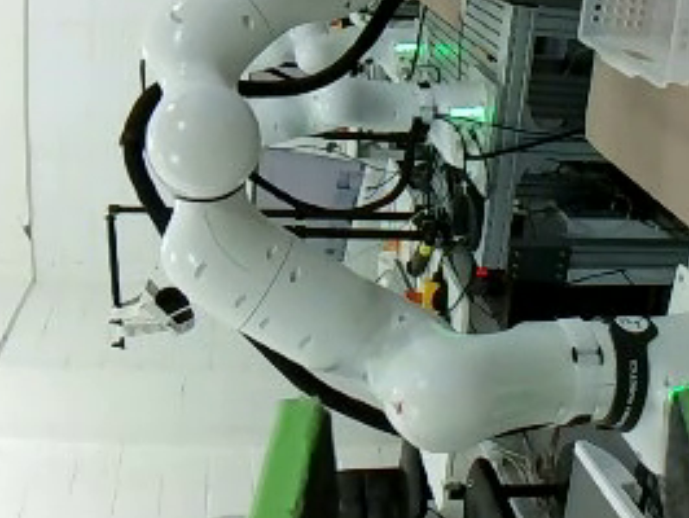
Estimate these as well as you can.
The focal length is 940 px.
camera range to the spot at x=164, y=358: 4.80m
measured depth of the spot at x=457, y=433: 0.88m
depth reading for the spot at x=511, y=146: 2.00m
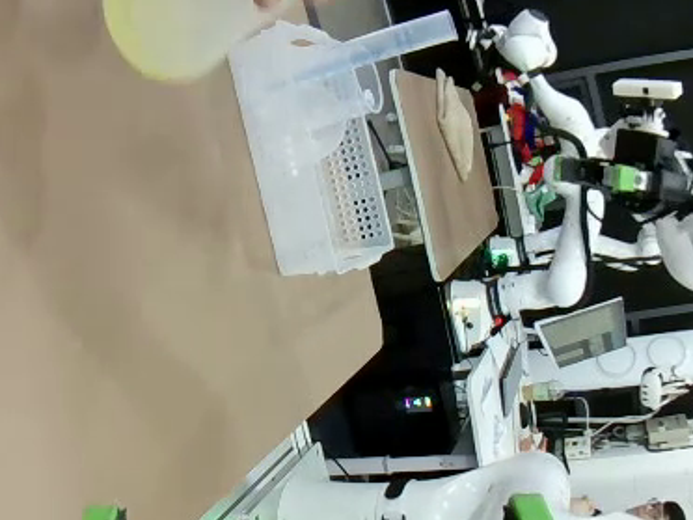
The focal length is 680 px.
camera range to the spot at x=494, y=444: 2.07m
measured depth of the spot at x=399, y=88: 1.79m
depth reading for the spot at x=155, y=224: 0.57m
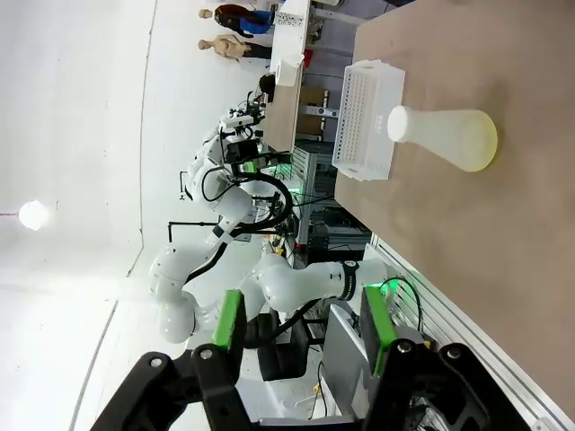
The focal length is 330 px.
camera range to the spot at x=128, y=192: 4.75m
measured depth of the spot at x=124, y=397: 0.09m
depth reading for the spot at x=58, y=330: 2.89m
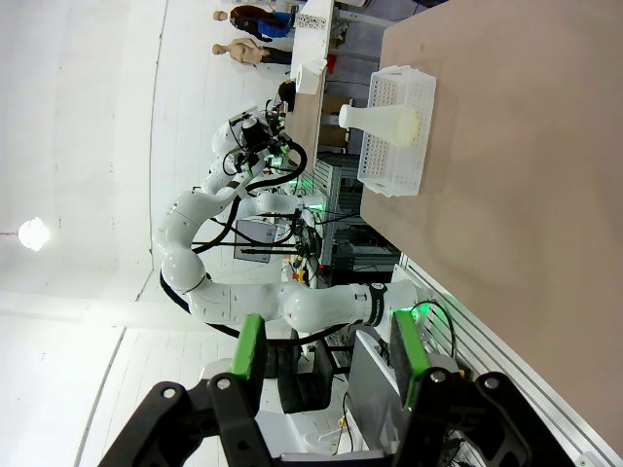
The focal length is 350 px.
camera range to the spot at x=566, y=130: 0.38m
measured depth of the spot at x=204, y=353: 3.56m
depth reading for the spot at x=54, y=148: 4.07m
